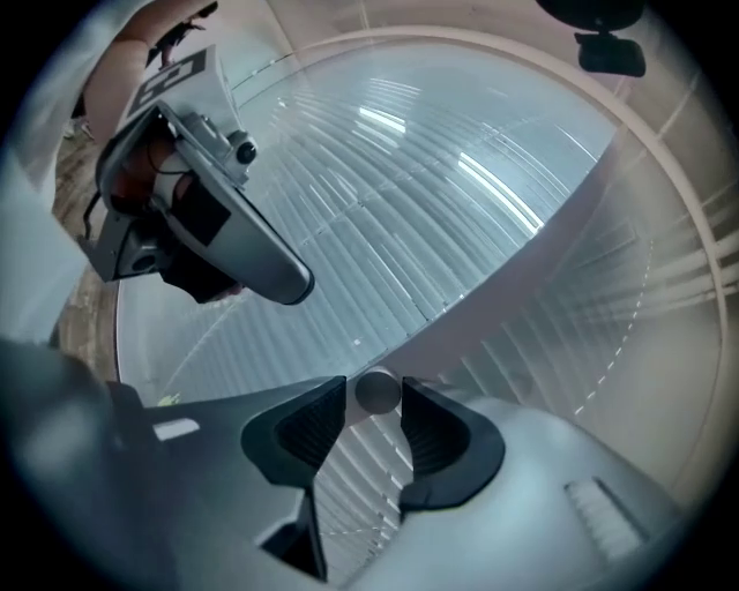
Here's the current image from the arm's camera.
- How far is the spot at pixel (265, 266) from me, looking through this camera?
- Approximately 82 millimeters.
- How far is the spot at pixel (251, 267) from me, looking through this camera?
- Approximately 79 millimeters.
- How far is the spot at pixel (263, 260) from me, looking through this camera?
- Approximately 81 millimeters.
